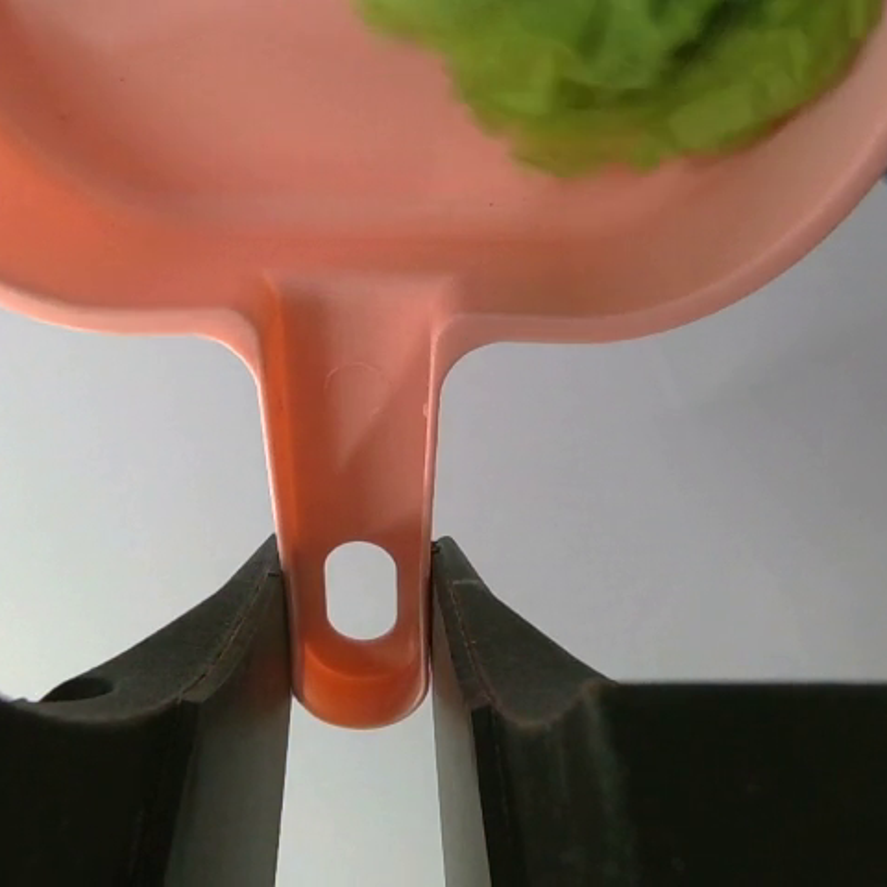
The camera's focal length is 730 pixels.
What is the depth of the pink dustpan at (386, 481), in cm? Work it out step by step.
Real size ≈ 11.4 cm
Endpoints: (386, 43), (386, 721)
Size in the image = 721 − 43 = 678 px
Depth = focal length × real size / size in the image = 730 × 11.4 / 678 = 12.3 cm
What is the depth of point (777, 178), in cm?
9.8
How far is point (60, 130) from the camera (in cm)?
11.2
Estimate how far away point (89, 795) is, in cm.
5.0
